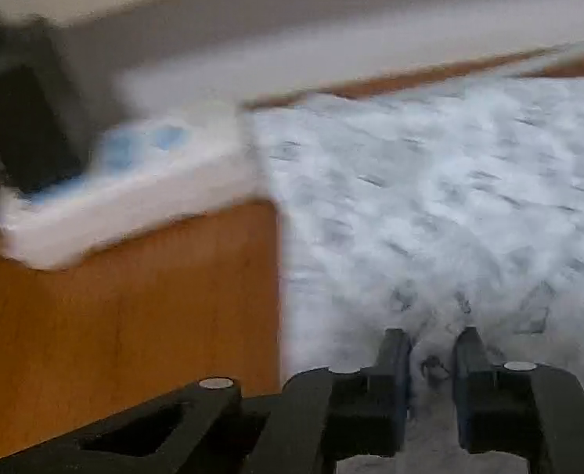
The distance between the lens and the spot at (411, 81) is 11 in.
The range from the camera to the spot at (484, 407) is 4 in.
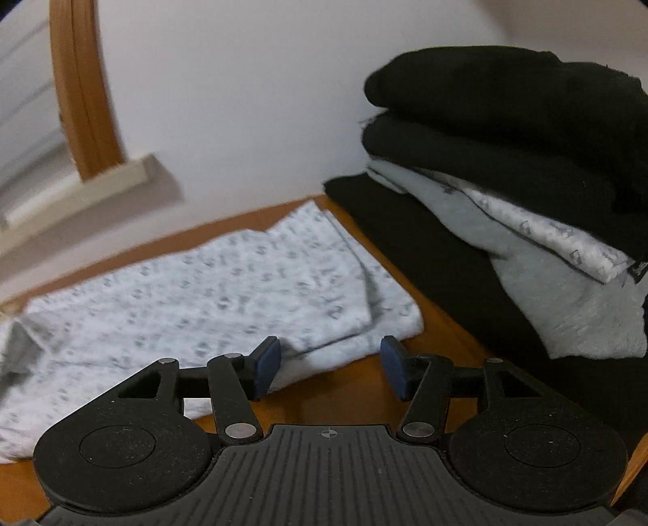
The distance between the lens and the spot at (342, 344) is 7 in.
The range from the camera to the spot at (567, 187) is 6 in.
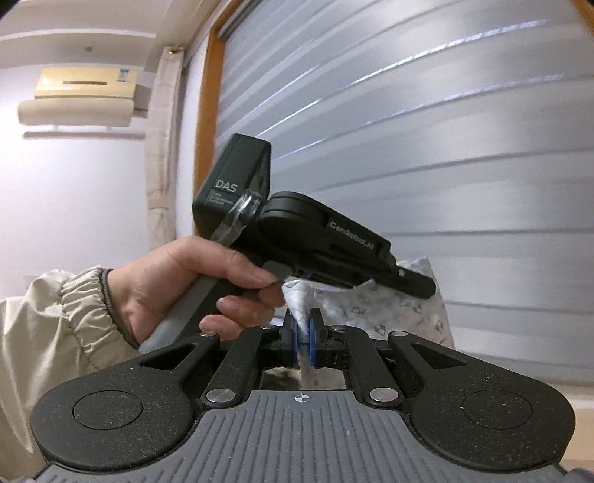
The distance between the lens and the spot at (167, 156) is 53 in.
The range from the camera to the spot at (172, 308) is 7 in.
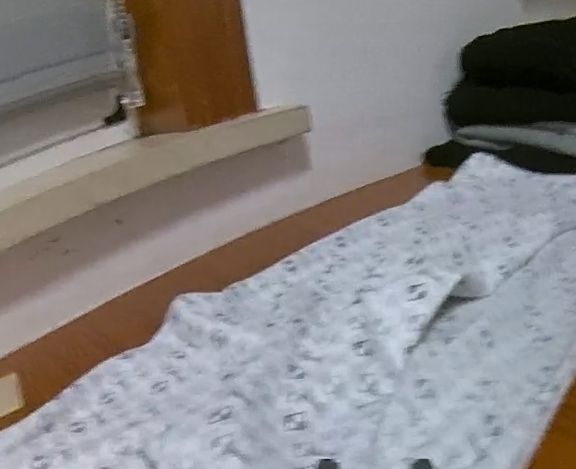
The distance between the lens and the spot at (478, 266) is 13 in.
The range from the camera to the spot at (63, 381) is 13 in.
